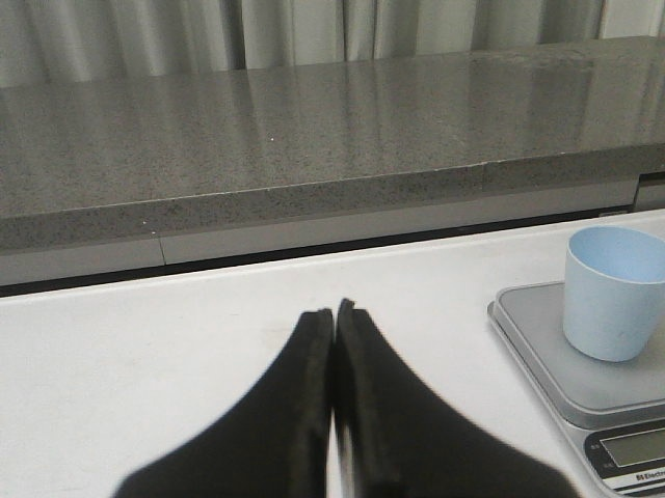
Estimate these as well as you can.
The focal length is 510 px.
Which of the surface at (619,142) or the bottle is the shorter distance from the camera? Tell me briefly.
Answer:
This photo doesn't show any bottle.
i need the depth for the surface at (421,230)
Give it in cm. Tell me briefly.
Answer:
Around 62.8 centimetres.
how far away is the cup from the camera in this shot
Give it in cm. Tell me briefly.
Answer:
34.7 centimetres, roughly.
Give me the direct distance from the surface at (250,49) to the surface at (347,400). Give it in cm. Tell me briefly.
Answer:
approx 108.9 centimetres
